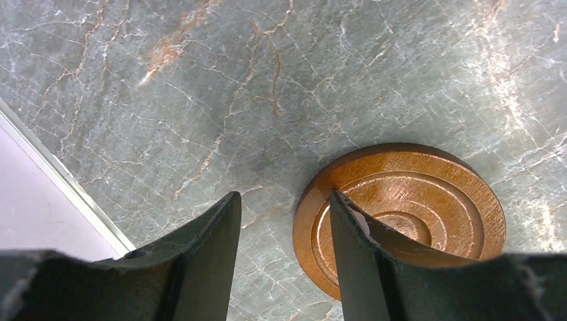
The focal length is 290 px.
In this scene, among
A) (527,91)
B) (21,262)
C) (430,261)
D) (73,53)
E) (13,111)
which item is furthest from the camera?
(13,111)

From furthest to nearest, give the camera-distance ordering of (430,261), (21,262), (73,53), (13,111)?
(13,111)
(73,53)
(430,261)
(21,262)

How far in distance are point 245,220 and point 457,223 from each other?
0.12 meters

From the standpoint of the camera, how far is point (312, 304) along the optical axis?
7.92 inches

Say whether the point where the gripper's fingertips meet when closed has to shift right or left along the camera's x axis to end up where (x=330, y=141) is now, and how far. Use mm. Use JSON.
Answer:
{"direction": "right", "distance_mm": 24}

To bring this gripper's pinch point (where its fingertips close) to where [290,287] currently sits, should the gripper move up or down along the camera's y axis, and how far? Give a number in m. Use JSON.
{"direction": "down", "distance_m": 0.068}

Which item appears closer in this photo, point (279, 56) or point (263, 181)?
point (279, 56)

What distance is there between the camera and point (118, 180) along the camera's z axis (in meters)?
0.18

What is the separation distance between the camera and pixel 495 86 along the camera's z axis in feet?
0.41

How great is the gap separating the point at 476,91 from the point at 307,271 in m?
0.13

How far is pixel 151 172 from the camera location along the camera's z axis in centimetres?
17.3

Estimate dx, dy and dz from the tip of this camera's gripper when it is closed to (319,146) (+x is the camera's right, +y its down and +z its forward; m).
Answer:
(0.018, -0.027, 0.001)

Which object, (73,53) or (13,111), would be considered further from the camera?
(13,111)

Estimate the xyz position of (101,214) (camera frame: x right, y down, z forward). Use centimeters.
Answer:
(-12.8, 3.6, 19.6)

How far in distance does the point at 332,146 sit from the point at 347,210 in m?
0.05

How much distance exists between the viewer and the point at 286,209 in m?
0.17

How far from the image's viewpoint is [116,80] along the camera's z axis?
0.15 metres

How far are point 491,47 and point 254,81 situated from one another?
4.10 inches

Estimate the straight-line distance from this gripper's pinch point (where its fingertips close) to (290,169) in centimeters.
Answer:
1.7

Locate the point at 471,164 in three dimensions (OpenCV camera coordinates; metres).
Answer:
(0.091, 0.002, 0.142)

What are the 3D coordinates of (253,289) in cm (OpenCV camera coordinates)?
(-2.4, 9.1, 20.4)

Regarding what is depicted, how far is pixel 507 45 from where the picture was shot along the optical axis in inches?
4.67

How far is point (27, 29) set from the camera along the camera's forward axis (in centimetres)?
14.7

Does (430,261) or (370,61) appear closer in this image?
(430,261)

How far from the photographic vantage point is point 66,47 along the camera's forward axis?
14.7 centimetres

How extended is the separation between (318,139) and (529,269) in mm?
119

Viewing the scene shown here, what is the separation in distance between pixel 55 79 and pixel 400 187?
7.60 inches
